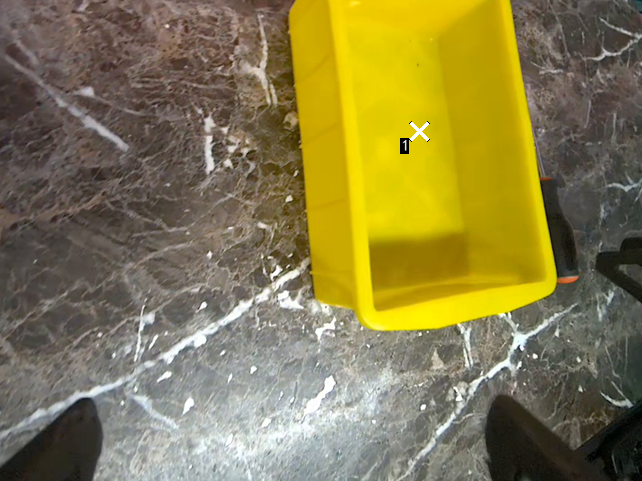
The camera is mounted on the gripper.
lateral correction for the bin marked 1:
right
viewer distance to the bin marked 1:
14.1 inches
